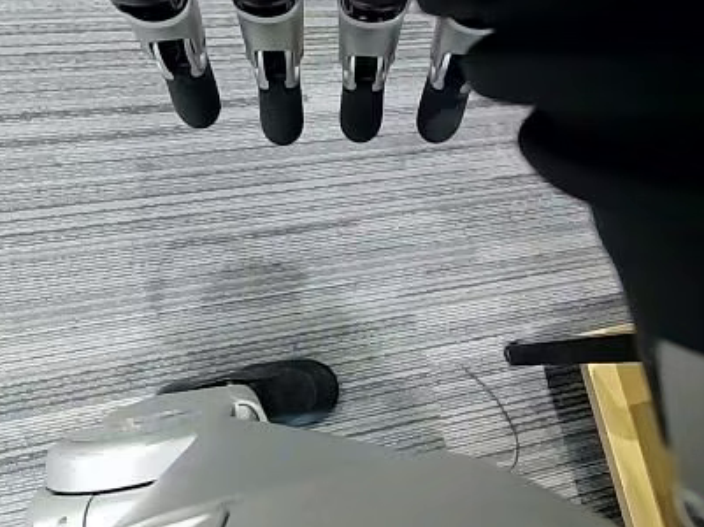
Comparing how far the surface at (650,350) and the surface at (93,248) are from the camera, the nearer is the surface at (650,350).
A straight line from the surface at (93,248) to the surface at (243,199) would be 16.3 centimetres long.
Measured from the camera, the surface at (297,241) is 60.7 centimetres away.
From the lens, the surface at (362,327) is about 61.0 centimetres away.
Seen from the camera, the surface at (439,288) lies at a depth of 64.1 centimetres.
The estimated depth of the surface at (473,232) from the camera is 66.5 centimetres.
